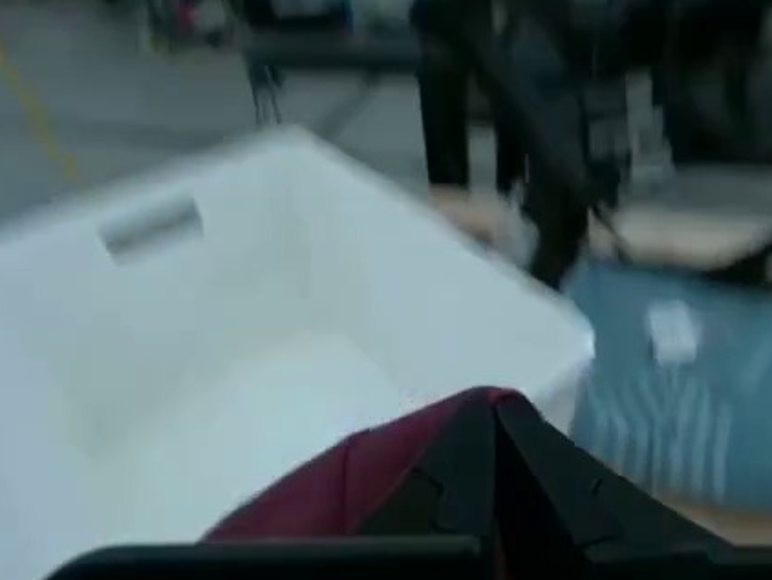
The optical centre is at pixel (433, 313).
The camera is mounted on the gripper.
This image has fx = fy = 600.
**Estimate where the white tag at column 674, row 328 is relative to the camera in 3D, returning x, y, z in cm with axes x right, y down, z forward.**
(22.8, 1.4, 55.9)

